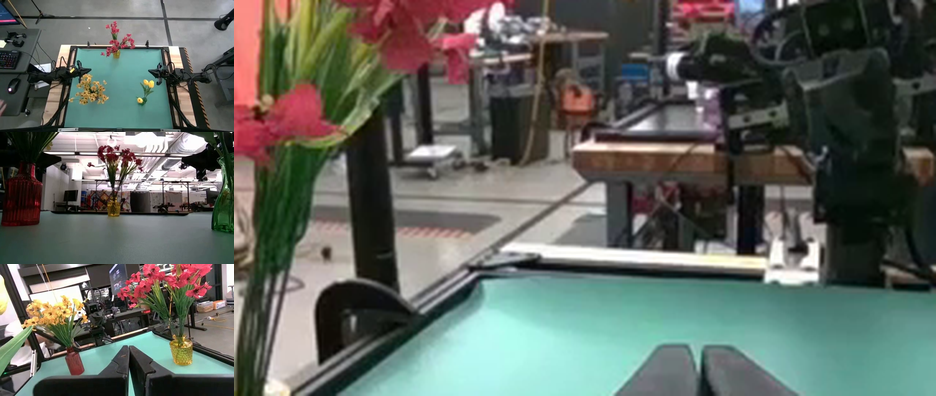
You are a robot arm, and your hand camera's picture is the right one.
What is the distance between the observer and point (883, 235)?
72.9 cm

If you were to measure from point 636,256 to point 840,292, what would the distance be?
0.728 feet

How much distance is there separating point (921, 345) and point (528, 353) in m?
0.314

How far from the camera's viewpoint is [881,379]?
1.920 ft

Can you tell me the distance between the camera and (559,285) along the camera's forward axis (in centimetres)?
83.0

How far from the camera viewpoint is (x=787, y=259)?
83.5 cm

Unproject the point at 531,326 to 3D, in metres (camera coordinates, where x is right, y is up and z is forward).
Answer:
(-0.046, -0.112, 0.720)

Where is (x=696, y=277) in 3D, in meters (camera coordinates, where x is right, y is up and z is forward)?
(0.117, -0.082, 0.847)

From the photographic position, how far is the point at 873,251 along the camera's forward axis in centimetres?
72.9

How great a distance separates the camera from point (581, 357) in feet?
2.136

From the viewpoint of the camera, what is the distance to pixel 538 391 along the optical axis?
59.2 centimetres

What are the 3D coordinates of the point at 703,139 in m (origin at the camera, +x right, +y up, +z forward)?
(0.271, 0.132, 1.897)

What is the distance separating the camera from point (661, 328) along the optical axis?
70.6cm

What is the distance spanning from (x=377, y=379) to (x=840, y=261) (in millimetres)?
412

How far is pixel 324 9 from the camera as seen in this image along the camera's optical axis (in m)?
0.271
